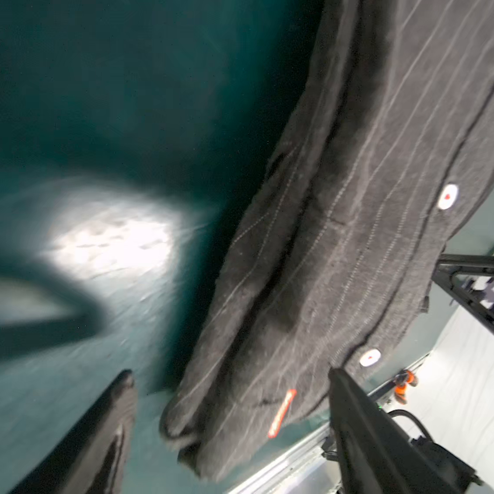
Which way do we move the pale button at (x=371, y=356) to line it up with the gripper, right or left in the photo?

Left

Going by the picture alone, is the pale button at (x=371, y=356) up or down from the cloth at (x=432, y=81)? One word.

Down

hey, quick one: which side does the cloth at (x=432, y=81) need to scoot toward to be centred horizontally in the picture?

Left

Against the pale button at (x=371, y=356), is the cloth at (x=432, y=81) nearer to or farther from the camera? Reply closer or farther.

Closer

